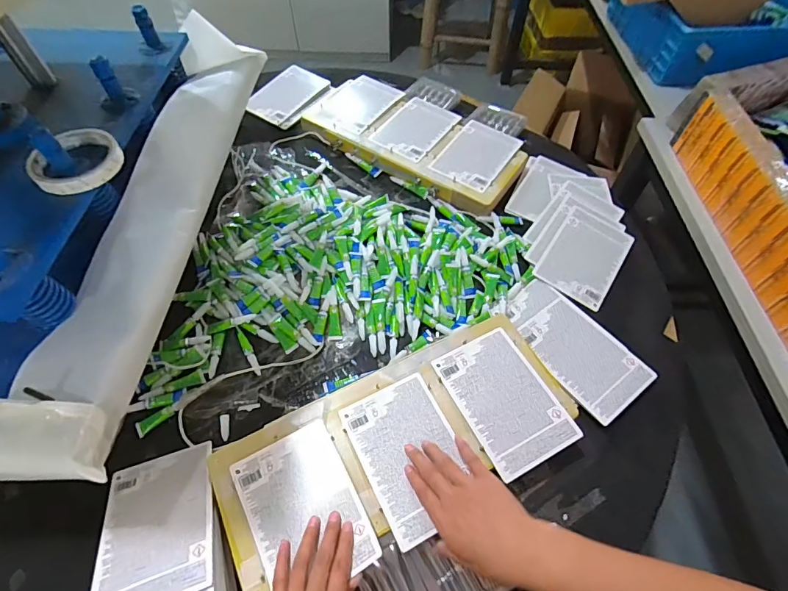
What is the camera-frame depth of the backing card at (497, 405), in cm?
53.4
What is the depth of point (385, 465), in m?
0.492
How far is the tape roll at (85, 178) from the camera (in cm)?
46.4
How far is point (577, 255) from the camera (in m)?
0.693
